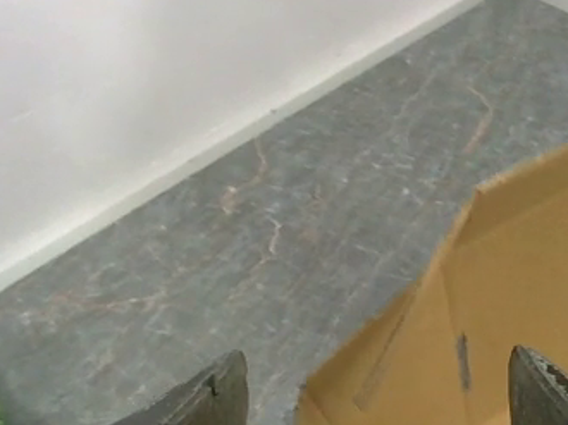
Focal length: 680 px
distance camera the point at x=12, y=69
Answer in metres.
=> 0.548 metres.
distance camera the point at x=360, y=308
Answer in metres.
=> 0.536 metres.
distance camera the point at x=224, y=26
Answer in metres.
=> 0.655 metres.
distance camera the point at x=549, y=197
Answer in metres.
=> 0.210 metres.
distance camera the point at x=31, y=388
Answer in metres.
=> 0.520 metres.
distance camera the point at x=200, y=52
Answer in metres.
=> 0.653 metres.
